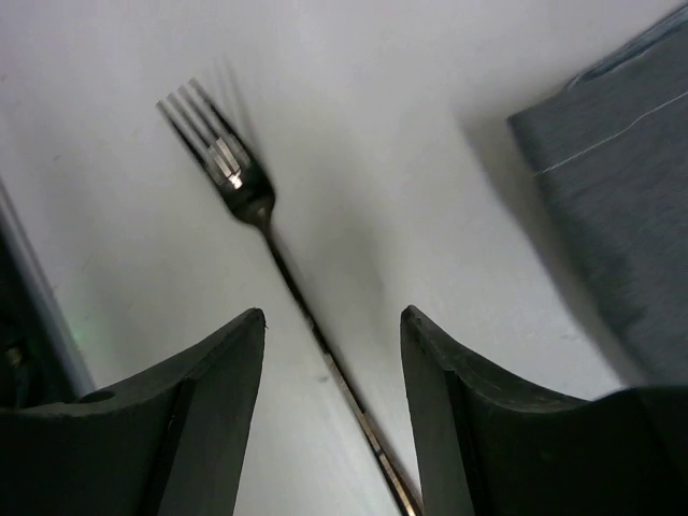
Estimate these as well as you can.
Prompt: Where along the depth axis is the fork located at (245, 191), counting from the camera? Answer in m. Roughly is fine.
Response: about 0.18 m

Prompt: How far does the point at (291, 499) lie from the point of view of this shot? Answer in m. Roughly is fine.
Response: about 0.19 m

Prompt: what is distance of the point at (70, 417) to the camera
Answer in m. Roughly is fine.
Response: about 0.05 m

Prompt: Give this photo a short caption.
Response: Fork between gripper fingers

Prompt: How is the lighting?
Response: Dim, with soft shadows

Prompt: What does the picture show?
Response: A dark-handled metal fork lies on a white surface between two black gripper fingers, with a dark grey cloth to the right.

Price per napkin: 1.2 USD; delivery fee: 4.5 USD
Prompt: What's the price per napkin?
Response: Each napkin costs 1.2 USD.

